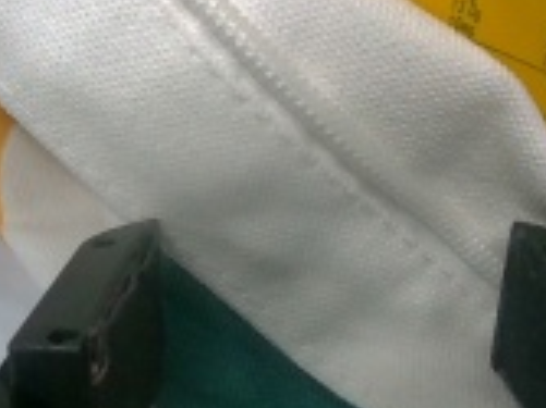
Q1. What is the distance between the camera and the white hem at (338,164) (inches)?
A1. It's about 3.6in away.

Q2. camera to pixel (531,259) distance pls
I need it in inches.
A2. Roughly 3.0in.

Q3. What distance separates pixel (292,393) from the camera (inches)?
A3. Looks like 3.9in.

